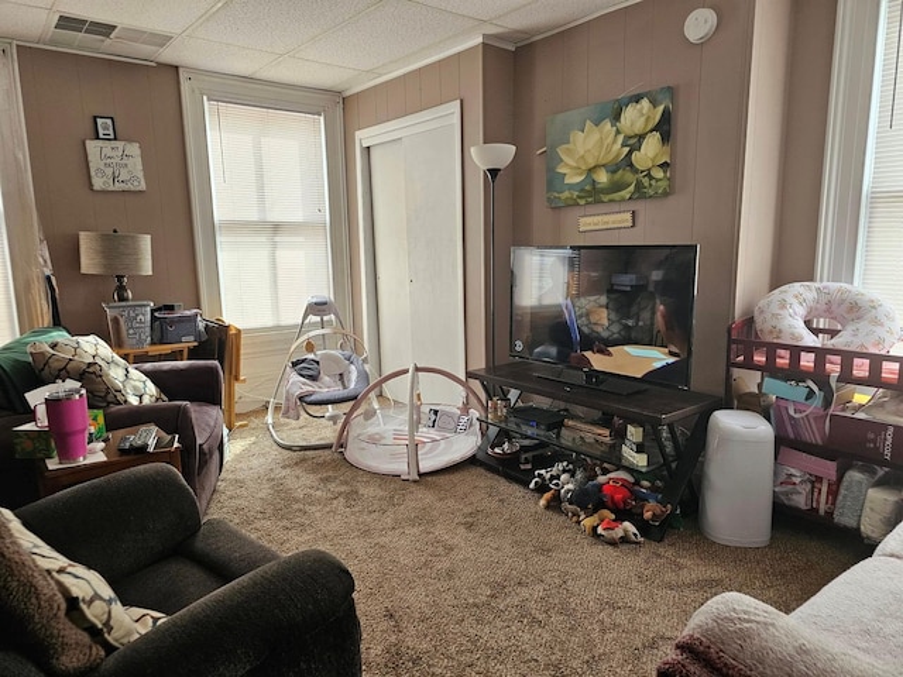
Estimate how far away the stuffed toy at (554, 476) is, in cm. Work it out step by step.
Endpoints: (528, 487), (574, 469)
Actual size ≈ 24.7 cm
Size in pixels = √((574 − 528)² + (487 − 469)²) = 49 px
Focal length ≈ 590 px
Depth = focal length × actual size ÷ size in pixels = 590 × 24.7 ÷ 49 = 297.4 cm
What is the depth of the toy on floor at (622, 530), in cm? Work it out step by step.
Endpoints: (594, 532), (643, 538)
Actual size ≈ 20.0 cm
Size in pixels = √((643 − 594)² + (538 − 532)²) = 49 px
Depth = focal length × actual size ÷ size in pixels = 590 × 20.0 ÷ 49 = 240.8 cm
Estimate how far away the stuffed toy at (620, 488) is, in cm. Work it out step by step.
Endpoints: (617, 470), (617, 510)
Actual size ≈ 17.1 cm
Size in pixels = 510 − 470 = 40 px
Depth = focal length × actual size ÷ size in pixels = 590 × 17.1 ÷ 40 = 252.2 cm
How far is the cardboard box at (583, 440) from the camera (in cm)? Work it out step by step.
Endpoints: (559, 436), (615, 453)
Actual size ≈ 27.6 cm
Size in pixels = √((615 − 559)² + (453 − 436)²) = 59 px
Depth = focal length × actual size ÷ size in pixels = 590 × 27.6 ÷ 59 = 276.0 cm
